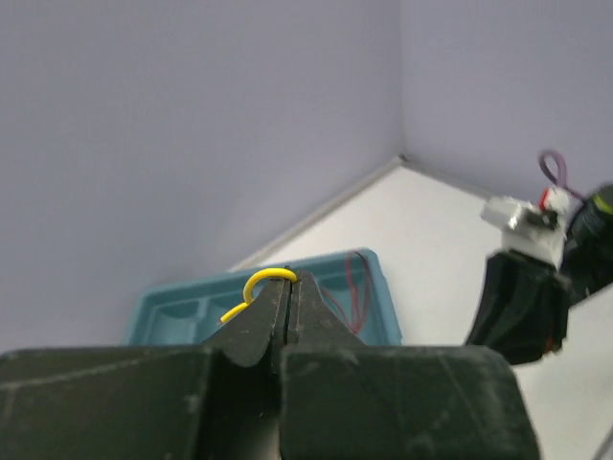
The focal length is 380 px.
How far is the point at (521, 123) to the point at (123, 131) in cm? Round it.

82 centimetres

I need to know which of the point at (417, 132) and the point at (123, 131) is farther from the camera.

the point at (417, 132)

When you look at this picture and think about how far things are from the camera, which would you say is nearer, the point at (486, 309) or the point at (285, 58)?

the point at (486, 309)

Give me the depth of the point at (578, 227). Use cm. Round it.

37 centimetres

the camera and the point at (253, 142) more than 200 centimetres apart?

no

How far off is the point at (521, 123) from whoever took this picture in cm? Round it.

83 centimetres

